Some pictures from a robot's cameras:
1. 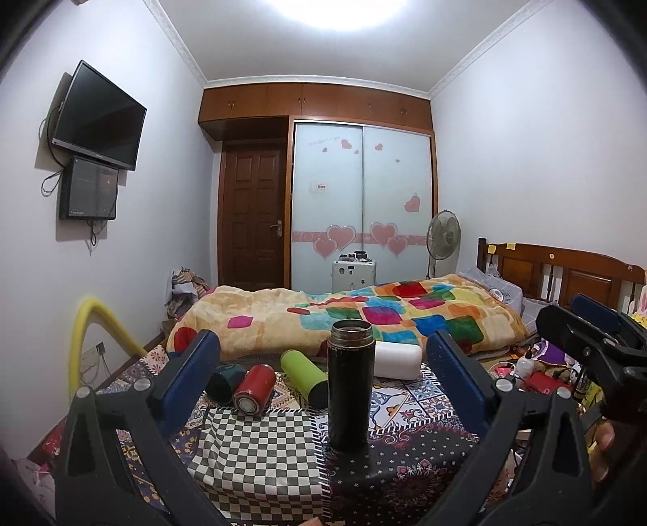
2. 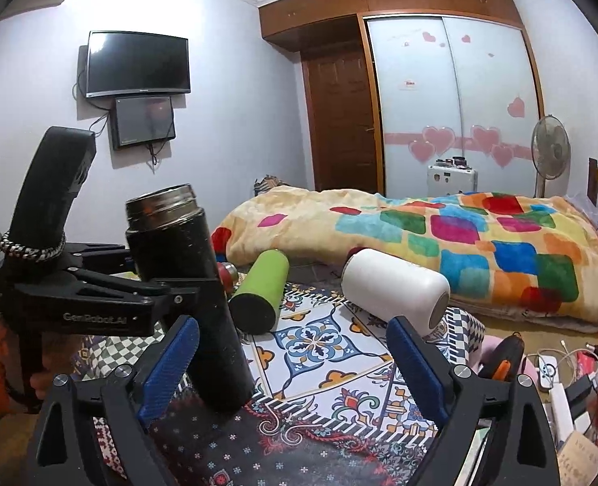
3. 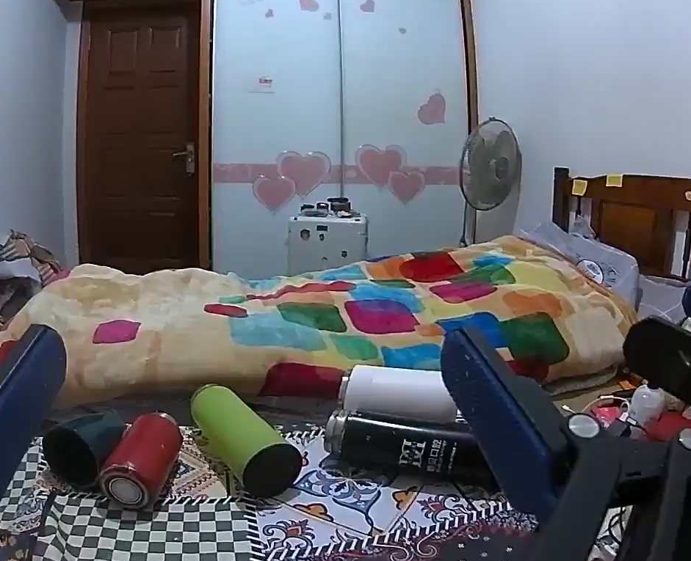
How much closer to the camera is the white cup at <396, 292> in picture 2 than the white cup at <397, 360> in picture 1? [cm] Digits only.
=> 21.8
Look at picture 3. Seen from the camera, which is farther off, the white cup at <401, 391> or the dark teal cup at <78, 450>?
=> white cup
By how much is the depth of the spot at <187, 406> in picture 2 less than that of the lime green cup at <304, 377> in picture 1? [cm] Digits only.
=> 23.9
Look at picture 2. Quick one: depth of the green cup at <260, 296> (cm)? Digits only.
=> 30.3
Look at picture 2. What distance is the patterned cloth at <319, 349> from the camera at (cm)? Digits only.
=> 28.5
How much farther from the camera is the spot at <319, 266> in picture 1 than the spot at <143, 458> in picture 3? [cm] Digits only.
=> 205.7
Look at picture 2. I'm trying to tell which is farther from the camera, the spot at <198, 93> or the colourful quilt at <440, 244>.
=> spot at <198, 93>
